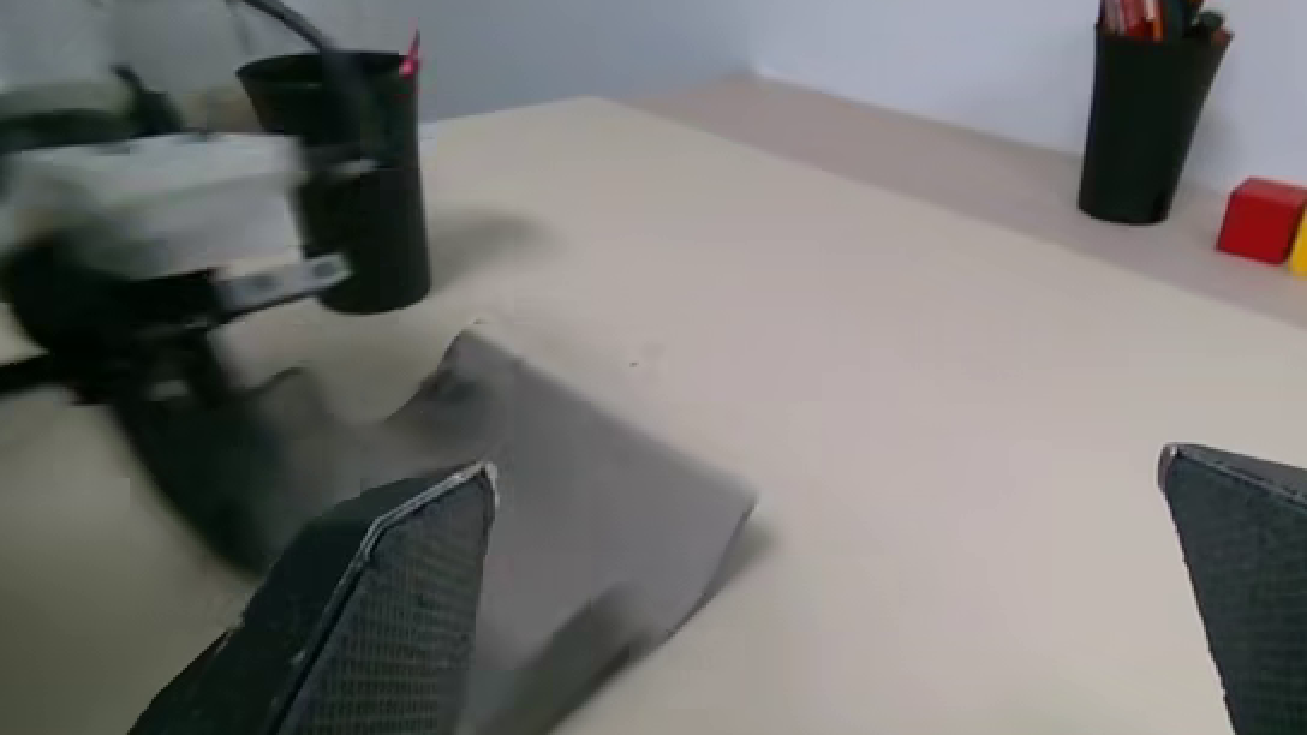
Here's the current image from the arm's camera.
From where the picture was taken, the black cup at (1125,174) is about 0.609 meters away.
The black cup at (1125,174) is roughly 0.064 meters across.
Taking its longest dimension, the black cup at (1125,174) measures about 0.114 meters.
